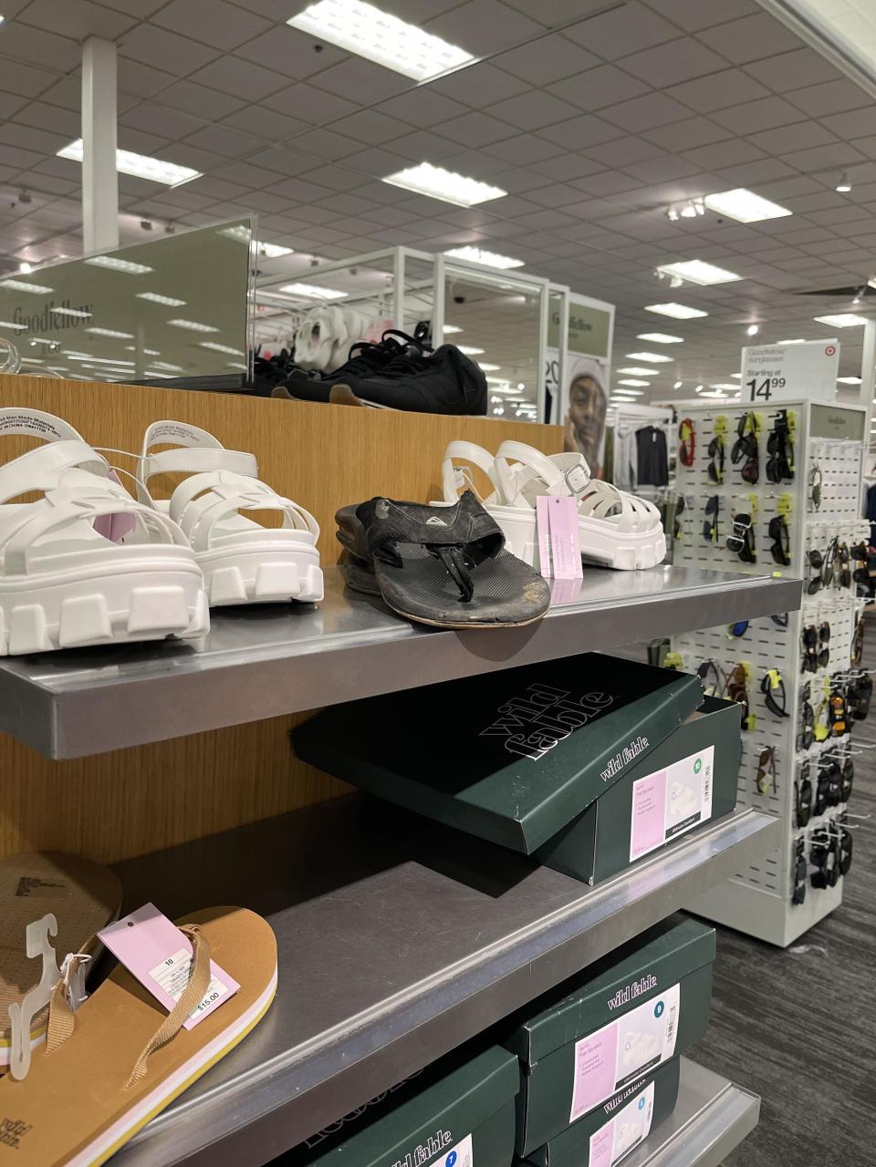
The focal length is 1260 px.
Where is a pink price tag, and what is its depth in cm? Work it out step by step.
Position in the image: (163, 961)
Edges: (116, 921), (219, 1006)
Size in the image = √((219 − 116)² + (1006 − 921)²) = 134 px
Real size ≈ 9.4 cm
Depth = focal length × real size ÷ size in the image = 1260 × 9.4 ÷ 134 = 88.4 cm
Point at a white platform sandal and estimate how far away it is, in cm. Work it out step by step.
Position in the image: (558, 474)
Edges: (444, 458), (663, 546)
Size in the image = √((663 − 444)² + (546 − 458)²) = 236 px
Real size ≈ 23.0 cm
Depth = focal length × real size ÷ size in the image = 1260 × 23.0 ÷ 236 = 122.8 cm
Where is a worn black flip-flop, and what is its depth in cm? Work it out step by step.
Position in the image: (438, 562)
Edges: (338, 528), (547, 603)
Size in the image = √((547 − 338)² + (603 − 528)²) = 222 px
Real size ≈ 17.1 cm
Depth = focal length × real size ÷ size in the image = 1260 × 17.1 ÷ 222 = 97.1 cm
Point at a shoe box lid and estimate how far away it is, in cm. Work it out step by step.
Position in the image: (503, 744)
Edges: (307, 761), (699, 705)
Size in the image = √((699 − 307)² + (761 − 705)²) = 396 px
Real size ≈ 35.8 cm
Depth = focal length × real size ÷ size in the image = 1260 × 35.8 ÷ 396 = 113.9 cm
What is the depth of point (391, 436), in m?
1.287
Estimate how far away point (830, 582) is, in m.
2.357
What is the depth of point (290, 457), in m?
1.186
